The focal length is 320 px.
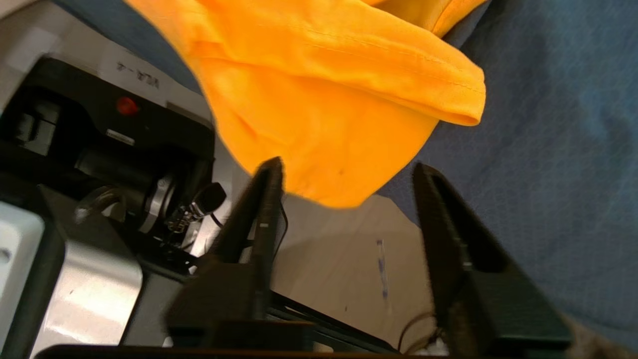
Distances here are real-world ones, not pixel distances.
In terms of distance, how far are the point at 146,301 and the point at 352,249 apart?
707 mm

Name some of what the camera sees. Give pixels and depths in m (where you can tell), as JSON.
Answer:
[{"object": "bed", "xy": [548, 150], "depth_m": 0.181}, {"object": "garment", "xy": [339, 99]}]

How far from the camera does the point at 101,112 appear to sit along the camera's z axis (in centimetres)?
47.9

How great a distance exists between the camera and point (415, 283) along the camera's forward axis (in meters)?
0.940

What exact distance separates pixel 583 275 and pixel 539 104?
152 mm

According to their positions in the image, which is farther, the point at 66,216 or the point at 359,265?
the point at 359,265

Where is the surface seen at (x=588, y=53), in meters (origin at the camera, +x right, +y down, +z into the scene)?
(0.135, -0.065, 0.159)

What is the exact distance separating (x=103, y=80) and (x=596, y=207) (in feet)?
1.893

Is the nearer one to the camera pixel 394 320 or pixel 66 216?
pixel 66 216

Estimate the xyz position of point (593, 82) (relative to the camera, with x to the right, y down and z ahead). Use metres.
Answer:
(0.142, -0.052, 0.164)

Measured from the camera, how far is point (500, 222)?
0.221 metres

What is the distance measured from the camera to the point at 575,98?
0.549 feet

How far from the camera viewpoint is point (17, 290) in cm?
22.3

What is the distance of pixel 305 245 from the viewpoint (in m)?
0.886

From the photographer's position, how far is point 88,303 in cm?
22.3

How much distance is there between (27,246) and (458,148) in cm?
29.3

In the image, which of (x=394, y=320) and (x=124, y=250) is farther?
(x=394, y=320)

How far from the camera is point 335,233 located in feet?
2.914
